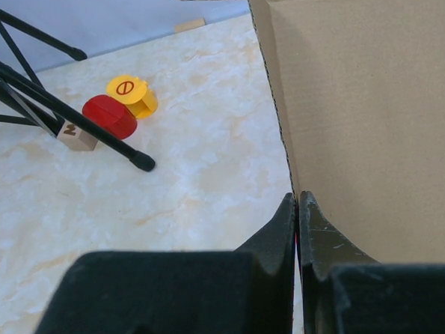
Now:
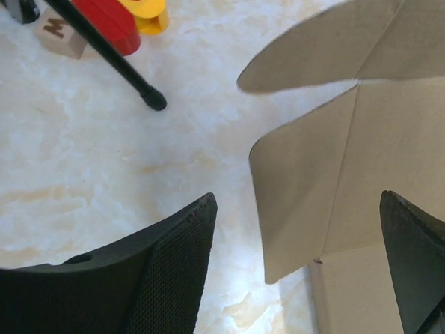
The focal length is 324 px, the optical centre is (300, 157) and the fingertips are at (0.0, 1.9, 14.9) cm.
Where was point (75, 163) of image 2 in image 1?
[86, 229]
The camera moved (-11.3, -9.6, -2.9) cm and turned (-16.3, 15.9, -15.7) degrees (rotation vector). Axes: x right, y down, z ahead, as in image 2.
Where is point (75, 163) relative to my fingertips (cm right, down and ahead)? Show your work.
In image 1: (86, 229)
Lens distortion: small
Without the rotation = (86, 229) rotated by (16.3, -15.9, 15.7) degrees = (-80, 51)
Parallax in x = -80 − 75 = -155 px
Pixels from centre = -80 − 300 = -380 px
Depth = (focal length × move right − pixels from centre × move ahead) ÷ parallax = (324 × (-11.3) − (-380) × (-2.9)) ÷ (-155) = (-3661.2 − 1102) ÷ (-155) = -4763.2 ÷ (-155) = 30.7 cm
Right of the camera ≈ -21.5 cm
Down from the camera ≈ 0.6 cm
Offset = (right, down, depth) − fingertips = (-21.5, 0.6, 30.7) − (0.0, 1.9, 14.9) = (-21.5, -1.3, 15.8) cm
Between the fingers? no
